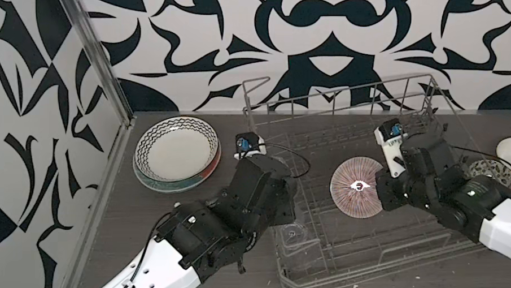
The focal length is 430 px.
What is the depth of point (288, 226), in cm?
85.6
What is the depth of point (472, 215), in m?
0.552
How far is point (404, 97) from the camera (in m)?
1.135
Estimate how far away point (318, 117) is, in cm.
111.1
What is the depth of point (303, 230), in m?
0.845
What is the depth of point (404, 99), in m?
1.143
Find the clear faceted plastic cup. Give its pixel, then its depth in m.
(293, 252), 0.734 m
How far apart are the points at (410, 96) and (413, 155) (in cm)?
55.4
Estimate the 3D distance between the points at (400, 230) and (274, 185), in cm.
50.5
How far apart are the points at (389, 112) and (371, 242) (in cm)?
47.3
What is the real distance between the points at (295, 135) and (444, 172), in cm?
56.8
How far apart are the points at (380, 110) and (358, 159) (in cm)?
51.2
